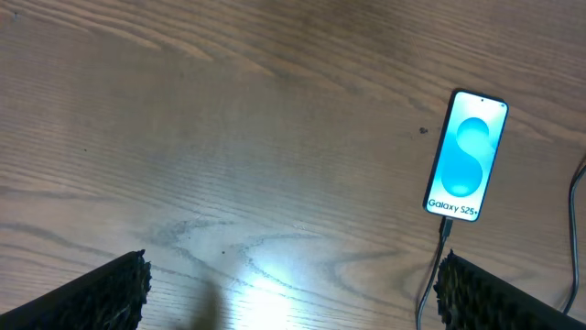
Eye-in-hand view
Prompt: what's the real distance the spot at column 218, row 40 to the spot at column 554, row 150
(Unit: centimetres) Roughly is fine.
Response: approximately 46 centimetres

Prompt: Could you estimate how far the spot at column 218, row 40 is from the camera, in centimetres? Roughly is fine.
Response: approximately 34 centimetres

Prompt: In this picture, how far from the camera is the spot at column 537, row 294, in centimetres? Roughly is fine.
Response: approximately 41 centimetres

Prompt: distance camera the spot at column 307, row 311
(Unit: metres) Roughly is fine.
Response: approximately 0.38 metres

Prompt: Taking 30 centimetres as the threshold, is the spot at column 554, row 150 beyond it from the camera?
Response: yes

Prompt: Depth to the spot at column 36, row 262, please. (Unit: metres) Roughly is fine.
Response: approximately 0.35 metres

